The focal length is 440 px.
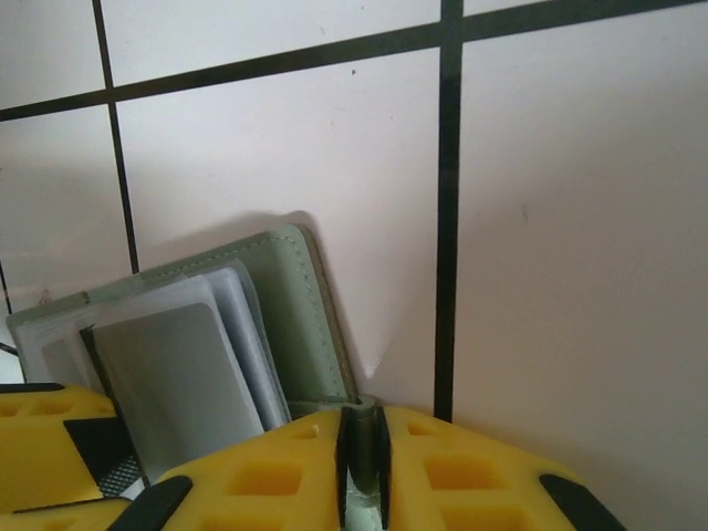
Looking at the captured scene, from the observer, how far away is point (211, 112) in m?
0.10

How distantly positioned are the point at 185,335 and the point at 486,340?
0.07 meters

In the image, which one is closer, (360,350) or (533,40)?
(533,40)

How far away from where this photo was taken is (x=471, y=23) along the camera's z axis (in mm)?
70

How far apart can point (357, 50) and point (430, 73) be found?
0.051ft

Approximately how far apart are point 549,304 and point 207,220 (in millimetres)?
83

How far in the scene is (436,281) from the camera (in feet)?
0.27

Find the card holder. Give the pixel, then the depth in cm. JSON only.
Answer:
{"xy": [299, 300], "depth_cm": 9.6}

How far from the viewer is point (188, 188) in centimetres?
11.3

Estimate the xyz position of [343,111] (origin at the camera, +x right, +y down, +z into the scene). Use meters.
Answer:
(-0.002, -0.031, 0.085)

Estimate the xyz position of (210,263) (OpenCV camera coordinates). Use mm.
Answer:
(-37, -2, 112)

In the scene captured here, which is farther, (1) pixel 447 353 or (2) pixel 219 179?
(2) pixel 219 179

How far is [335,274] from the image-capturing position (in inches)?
3.72

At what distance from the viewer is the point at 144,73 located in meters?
0.11

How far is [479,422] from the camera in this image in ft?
0.28

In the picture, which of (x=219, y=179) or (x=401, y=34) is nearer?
(x=401, y=34)

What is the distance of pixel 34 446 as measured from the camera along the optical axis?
11.8cm

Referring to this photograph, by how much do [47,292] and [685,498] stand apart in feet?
0.66
